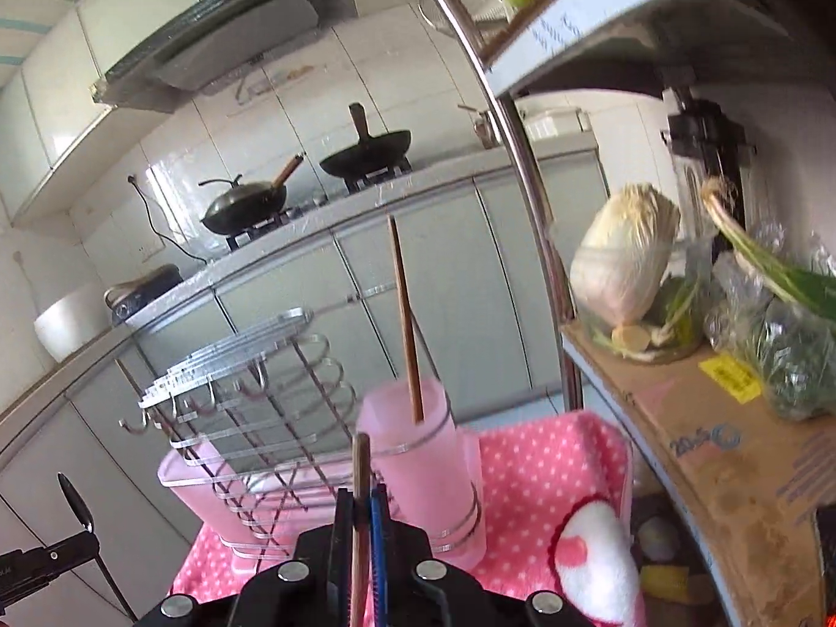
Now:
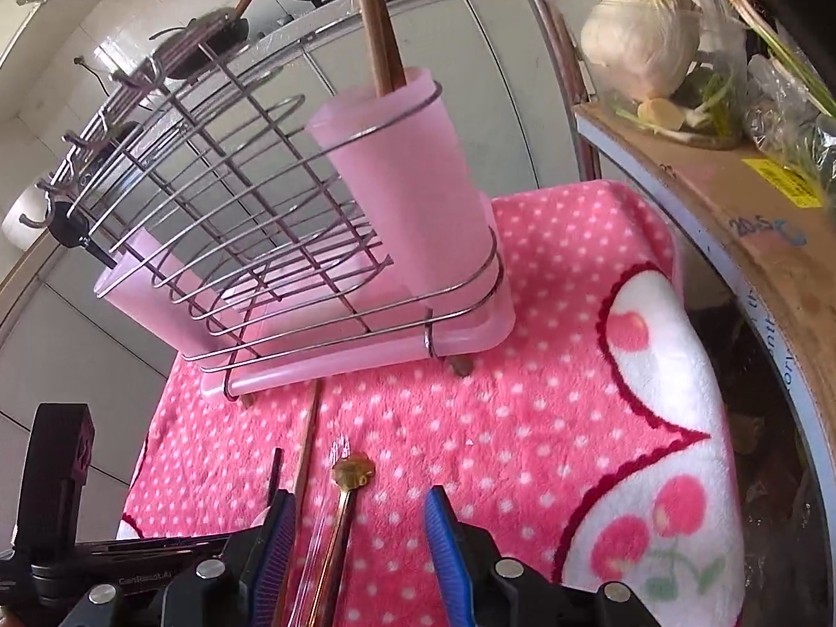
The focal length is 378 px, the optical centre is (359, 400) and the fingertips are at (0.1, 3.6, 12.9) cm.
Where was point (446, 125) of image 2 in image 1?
[452, 437]
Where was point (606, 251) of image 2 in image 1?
[565, 485]
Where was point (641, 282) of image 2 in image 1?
[588, 511]
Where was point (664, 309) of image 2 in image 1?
[602, 534]
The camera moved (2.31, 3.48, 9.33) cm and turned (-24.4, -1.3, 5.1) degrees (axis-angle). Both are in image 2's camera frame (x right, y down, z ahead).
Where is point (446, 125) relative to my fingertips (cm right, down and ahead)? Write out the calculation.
Match in image 1: (452, 437)
Lens distortion: too large to triangulate
Depth by eye ≈ 12.3 cm
Right of the camera ≈ 3.6 cm
Down from the camera ≈ -11.4 cm
Offset = (right, down, depth) - fingertips = (3.6, -11.4, 12.3) - (0.1, 3.6, 12.9) = (3.5, -15.0, -0.6) cm
If I closed now, would that point be between the fingertips? no
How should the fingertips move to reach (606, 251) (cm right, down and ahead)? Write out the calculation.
Match in image 1: (565, 485)
Lens distortion: too large to triangulate
Depth by eye ≈ 20.7 cm
Right of the camera ≈ 17.3 cm
Down from the camera ≈ -10.5 cm
Offset = (right, down, depth) - fingertips = (17.3, -10.5, 20.7) - (0.1, 3.6, 12.9) = (17.2, -14.1, 7.8) cm
If I closed now, would that point be between the fingertips? no
